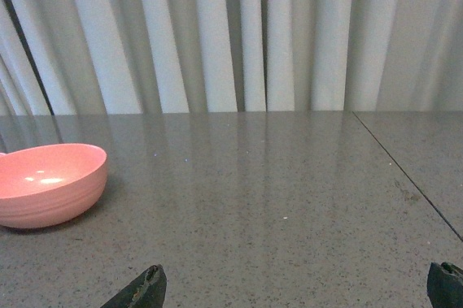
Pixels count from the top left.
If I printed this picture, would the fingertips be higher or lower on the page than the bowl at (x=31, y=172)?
lower
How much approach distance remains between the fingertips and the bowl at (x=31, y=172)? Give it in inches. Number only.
10.6
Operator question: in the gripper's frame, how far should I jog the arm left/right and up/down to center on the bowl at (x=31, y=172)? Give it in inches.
left 11.1, down 3.7
